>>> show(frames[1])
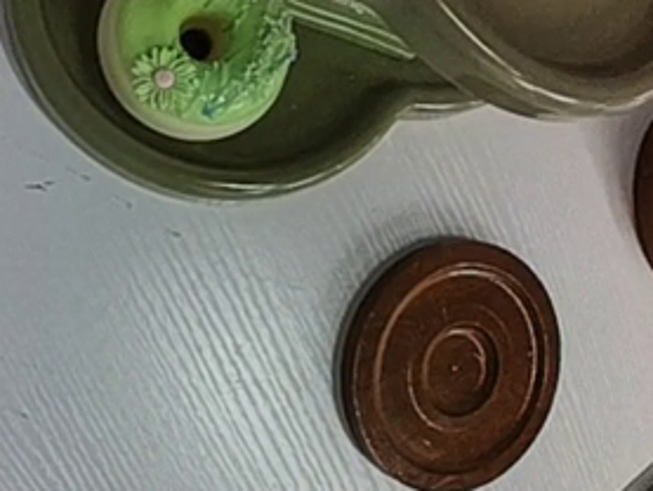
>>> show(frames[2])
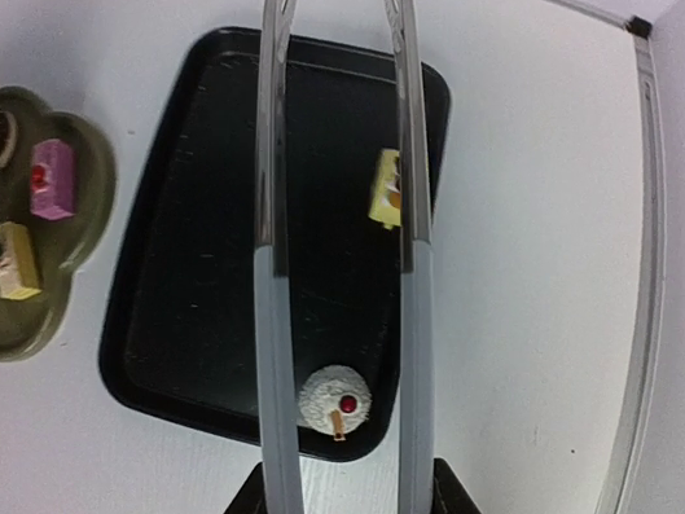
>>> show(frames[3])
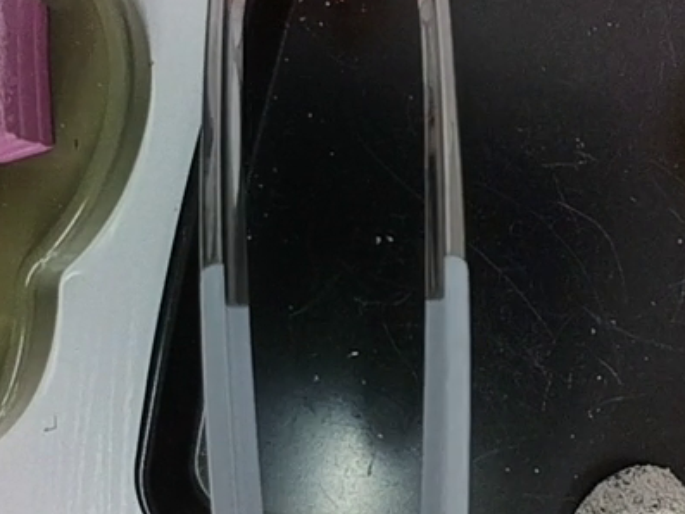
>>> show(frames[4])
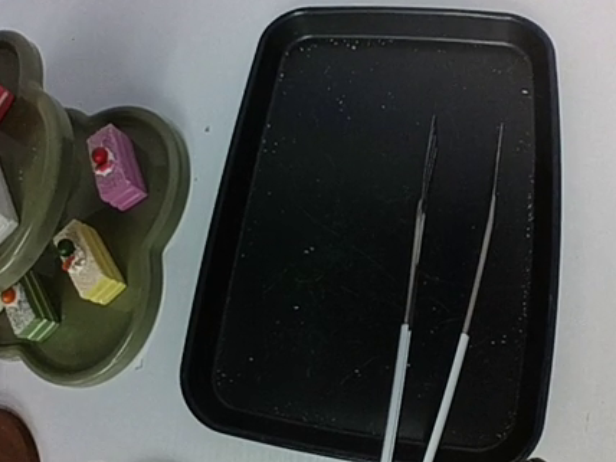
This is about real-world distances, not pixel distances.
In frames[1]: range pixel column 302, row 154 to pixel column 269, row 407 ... 3.9 in
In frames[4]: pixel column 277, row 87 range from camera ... 15.9 in
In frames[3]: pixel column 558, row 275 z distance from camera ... 8.3 in
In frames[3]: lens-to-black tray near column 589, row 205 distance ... 8.2 in
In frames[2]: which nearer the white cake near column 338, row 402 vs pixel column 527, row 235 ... the white cake near column 338, row 402
